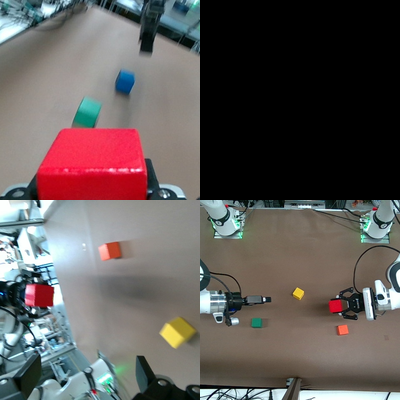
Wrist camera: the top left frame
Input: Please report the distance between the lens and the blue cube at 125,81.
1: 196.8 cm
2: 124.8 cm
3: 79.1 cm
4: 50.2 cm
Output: 3
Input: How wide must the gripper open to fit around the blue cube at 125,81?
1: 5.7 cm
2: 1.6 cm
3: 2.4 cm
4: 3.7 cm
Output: 1
